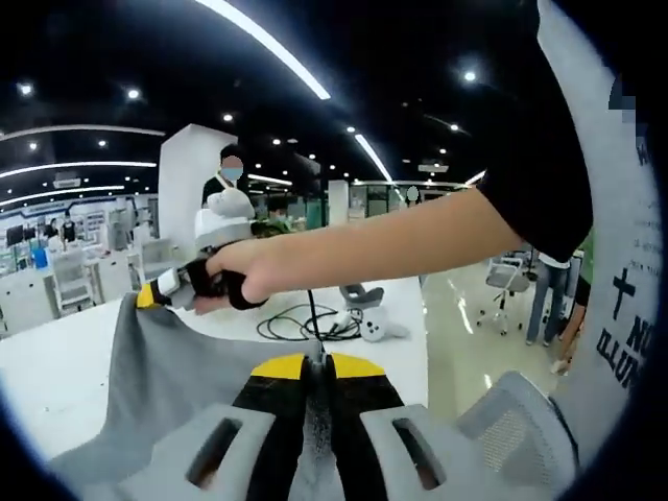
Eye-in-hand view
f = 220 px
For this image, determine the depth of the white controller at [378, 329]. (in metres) Roughly 0.55m from the viewpoint.
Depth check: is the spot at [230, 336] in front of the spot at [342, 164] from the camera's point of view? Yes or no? Yes.
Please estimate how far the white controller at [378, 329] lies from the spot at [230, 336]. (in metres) I'd say 0.41m.
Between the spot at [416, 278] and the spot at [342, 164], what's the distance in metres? 5.12m
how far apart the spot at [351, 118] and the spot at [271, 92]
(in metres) The distance is about 1.56m.
